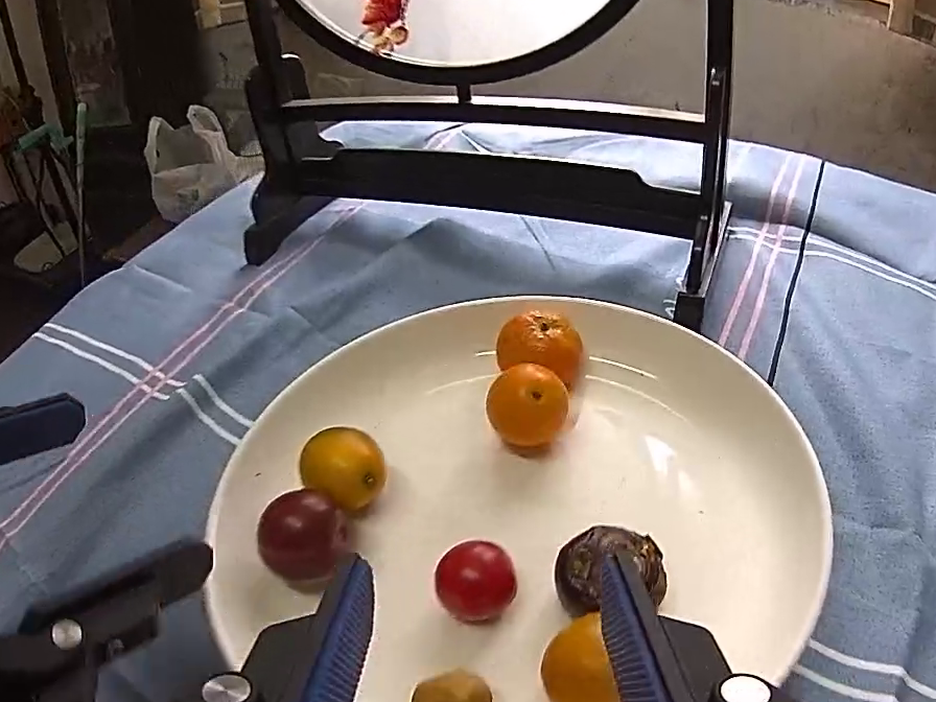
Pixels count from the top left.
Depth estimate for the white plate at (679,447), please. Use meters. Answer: Somewhere near 0.290 m.
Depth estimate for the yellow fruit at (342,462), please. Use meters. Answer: Somewhere near 0.263 m.
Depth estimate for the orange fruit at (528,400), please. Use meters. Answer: Somewhere near 0.285 m.
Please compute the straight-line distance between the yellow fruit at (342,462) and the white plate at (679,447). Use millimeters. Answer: Close to 152 mm.
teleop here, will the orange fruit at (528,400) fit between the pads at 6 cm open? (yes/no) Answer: Yes
